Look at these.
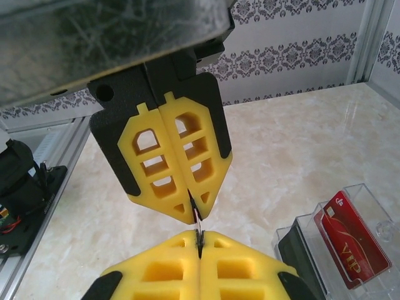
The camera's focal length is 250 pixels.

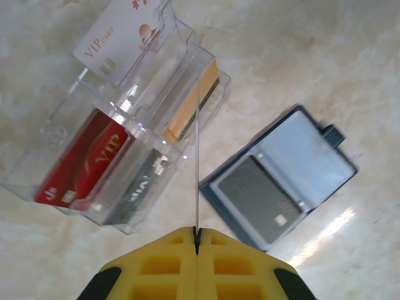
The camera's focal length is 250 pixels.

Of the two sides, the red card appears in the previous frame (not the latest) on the right.
